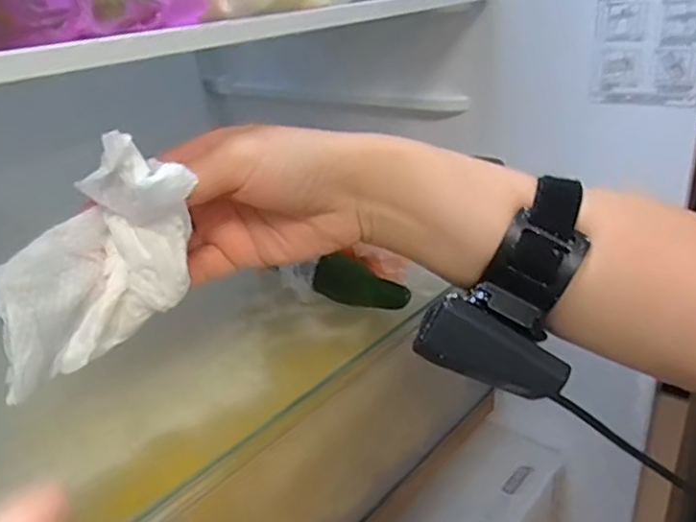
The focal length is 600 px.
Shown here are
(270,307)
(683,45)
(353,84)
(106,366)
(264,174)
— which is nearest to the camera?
(264,174)

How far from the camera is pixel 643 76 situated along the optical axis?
0.37 m

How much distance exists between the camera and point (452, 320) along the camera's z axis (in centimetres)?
28.4

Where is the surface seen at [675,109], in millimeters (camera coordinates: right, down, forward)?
(198, -91, 364)

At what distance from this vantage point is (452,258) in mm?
293

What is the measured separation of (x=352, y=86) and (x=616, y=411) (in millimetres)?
346

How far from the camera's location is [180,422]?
330 mm

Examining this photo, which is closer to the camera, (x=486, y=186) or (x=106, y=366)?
(x=486, y=186)

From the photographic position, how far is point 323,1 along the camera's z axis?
339 millimetres

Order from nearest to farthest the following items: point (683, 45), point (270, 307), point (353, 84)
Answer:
point (683, 45), point (270, 307), point (353, 84)

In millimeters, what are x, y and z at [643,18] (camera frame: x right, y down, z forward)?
(174, -143, 355)

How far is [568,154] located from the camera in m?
0.41

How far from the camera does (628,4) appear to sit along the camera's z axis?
35.7 centimetres

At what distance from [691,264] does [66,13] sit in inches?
10.59

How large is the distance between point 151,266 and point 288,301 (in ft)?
0.57

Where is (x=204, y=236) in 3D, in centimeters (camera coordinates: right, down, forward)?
(-7.5, -1.3, 31.3)

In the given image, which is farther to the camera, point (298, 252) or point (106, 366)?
point (106, 366)

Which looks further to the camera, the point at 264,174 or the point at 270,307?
the point at 270,307

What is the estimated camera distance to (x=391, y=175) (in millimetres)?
286

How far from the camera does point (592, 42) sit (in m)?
0.38

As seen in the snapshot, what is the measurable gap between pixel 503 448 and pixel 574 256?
279 mm

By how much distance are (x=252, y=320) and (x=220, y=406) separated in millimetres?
97

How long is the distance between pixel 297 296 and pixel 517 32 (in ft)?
0.79
